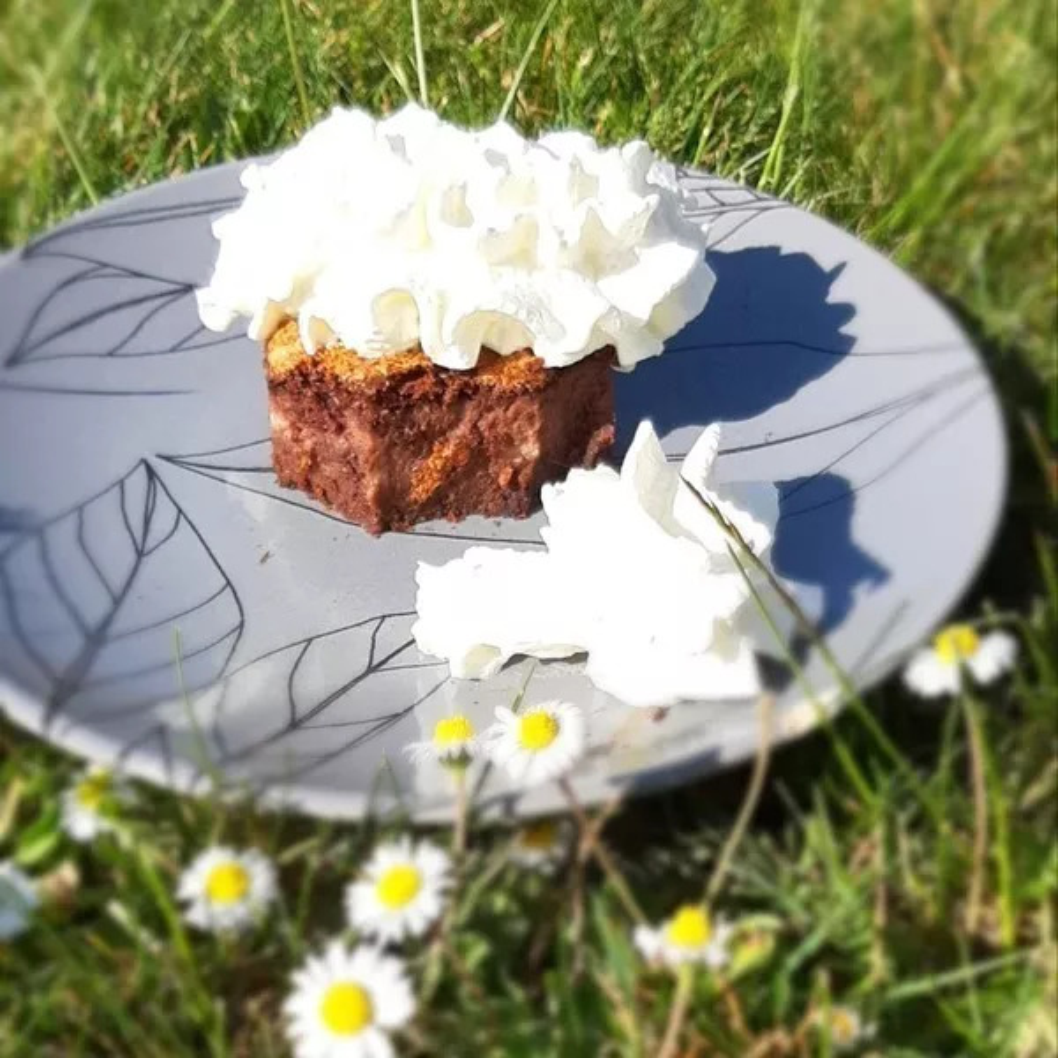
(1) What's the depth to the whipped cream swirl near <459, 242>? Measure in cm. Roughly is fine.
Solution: about 43 cm
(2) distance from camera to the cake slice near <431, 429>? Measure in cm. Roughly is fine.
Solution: about 45 cm
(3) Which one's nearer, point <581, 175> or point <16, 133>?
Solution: point <581, 175>
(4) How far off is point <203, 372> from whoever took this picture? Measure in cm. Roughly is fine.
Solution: about 48 cm
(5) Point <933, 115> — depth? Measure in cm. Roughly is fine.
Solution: about 48 cm
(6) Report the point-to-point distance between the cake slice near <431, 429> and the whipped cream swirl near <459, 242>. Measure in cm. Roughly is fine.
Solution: about 4 cm
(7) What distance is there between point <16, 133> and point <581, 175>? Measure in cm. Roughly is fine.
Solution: about 21 cm
